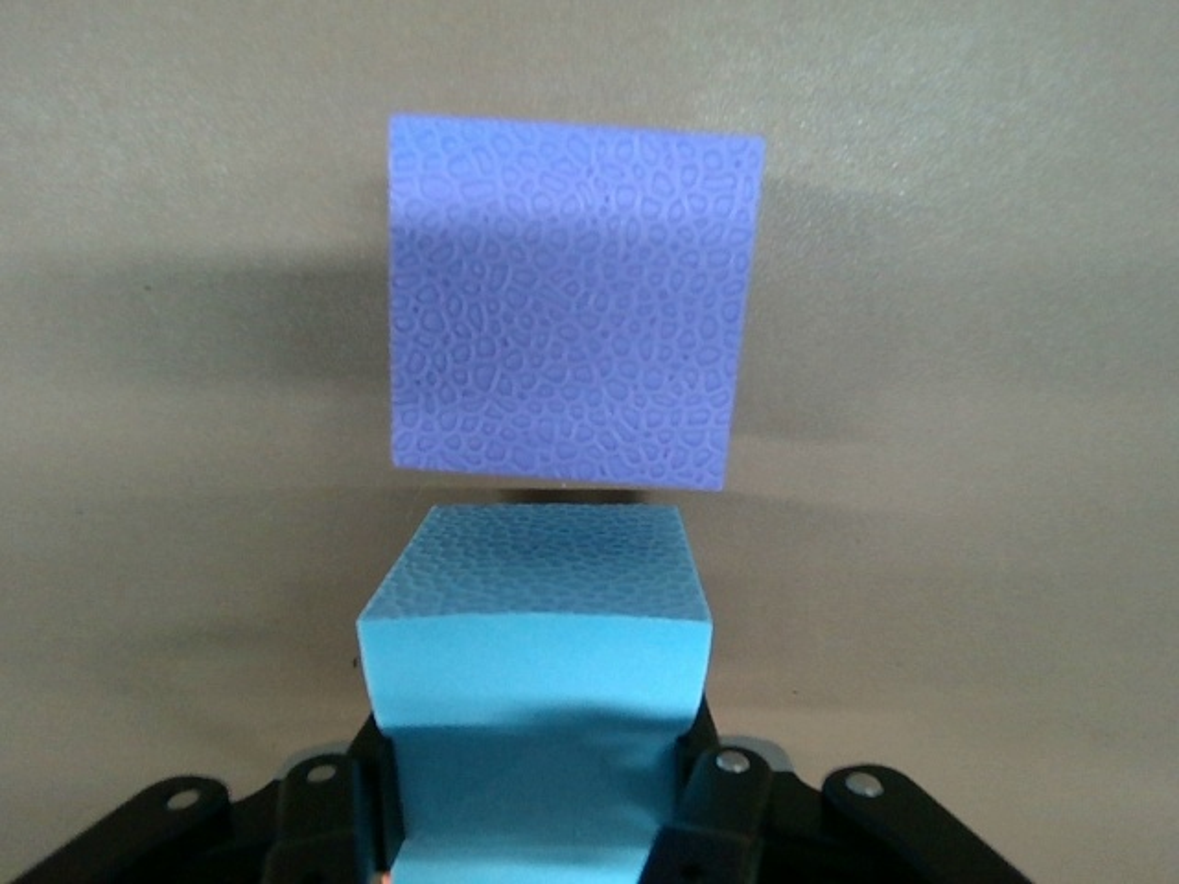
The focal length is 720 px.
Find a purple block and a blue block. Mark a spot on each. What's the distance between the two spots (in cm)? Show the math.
Purple block: at (571, 258), depth ~ 11.2 cm
Blue block: at (535, 636), depth ~ 11.8 cm
Difference across the image ~ 6.1 cm
Depth difference = 11.8 - 11.2 = 0.6 cm
Distance = sqrt(difference across the image**2 + depth difference**2) = sqrt(6.1**2 + 0.6**2) = 6.1 cm
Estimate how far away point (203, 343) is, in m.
0.18
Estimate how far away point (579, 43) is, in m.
0.16
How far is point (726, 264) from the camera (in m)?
0.11
